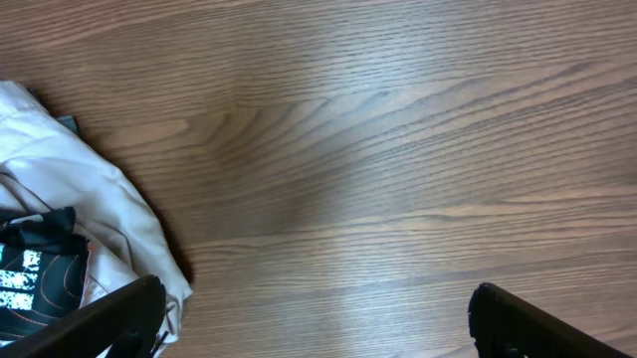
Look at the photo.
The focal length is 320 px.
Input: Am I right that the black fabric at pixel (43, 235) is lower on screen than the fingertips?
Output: no
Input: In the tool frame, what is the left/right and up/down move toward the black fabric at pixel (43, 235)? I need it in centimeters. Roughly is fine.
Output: left by 19 cm, down by 6 cm
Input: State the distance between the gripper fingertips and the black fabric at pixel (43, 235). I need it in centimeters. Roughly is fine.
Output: around 23 cm
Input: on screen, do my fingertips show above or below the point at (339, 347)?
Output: above
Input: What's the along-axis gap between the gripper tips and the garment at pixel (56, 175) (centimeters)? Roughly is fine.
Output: around 16 cm
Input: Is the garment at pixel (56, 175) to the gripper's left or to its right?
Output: left
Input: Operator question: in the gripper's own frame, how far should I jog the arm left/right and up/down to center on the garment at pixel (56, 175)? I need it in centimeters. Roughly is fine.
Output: left by 21 cm, down by 4 cm
